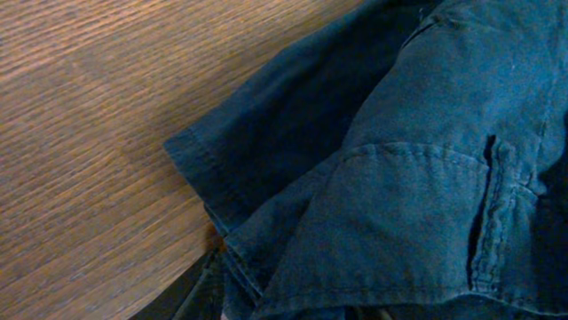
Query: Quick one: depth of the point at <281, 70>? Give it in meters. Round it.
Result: It's about 0.13 meters away.
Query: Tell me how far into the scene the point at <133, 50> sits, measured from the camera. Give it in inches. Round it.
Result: 5 inches from the camera.
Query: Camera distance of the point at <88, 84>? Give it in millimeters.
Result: 119 millimeters, roughly.
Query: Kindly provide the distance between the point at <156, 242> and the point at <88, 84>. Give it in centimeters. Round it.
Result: It comes to 7 centimeters.
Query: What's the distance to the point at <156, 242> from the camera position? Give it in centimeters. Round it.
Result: Around 12 centimeters.
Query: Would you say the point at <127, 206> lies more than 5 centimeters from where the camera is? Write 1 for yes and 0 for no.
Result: 1
